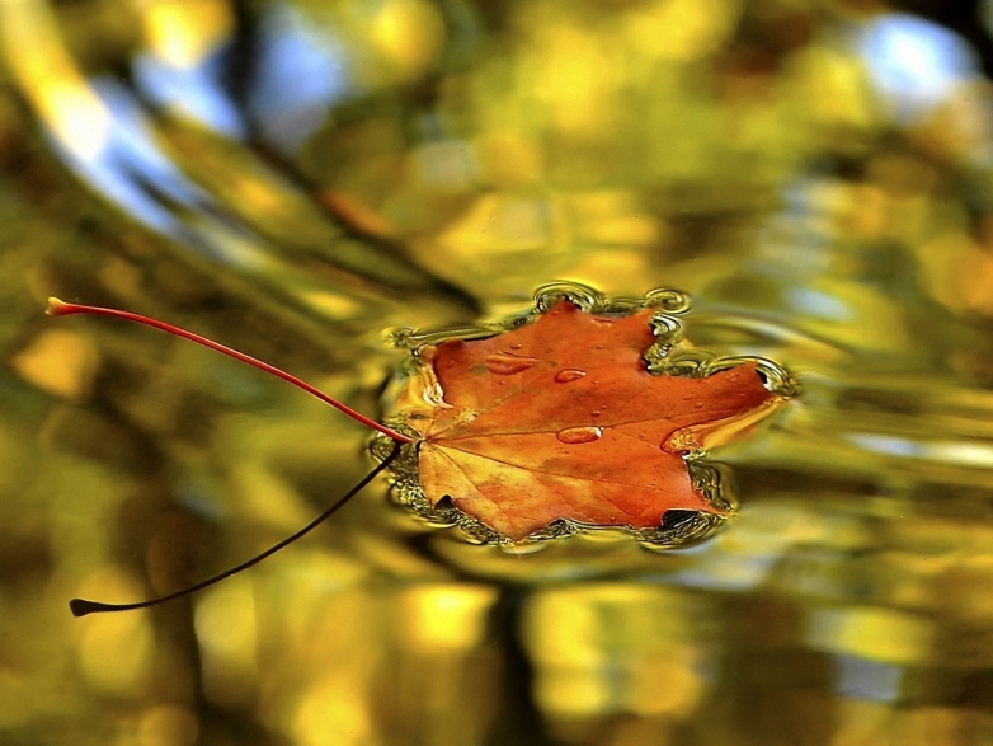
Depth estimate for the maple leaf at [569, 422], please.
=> 36.3 centimeters.
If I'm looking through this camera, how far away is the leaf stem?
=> 37.5 centimeters.
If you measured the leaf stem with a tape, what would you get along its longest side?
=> 7.6 centimeters.
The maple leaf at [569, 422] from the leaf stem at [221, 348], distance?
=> 7.6 centimeters.
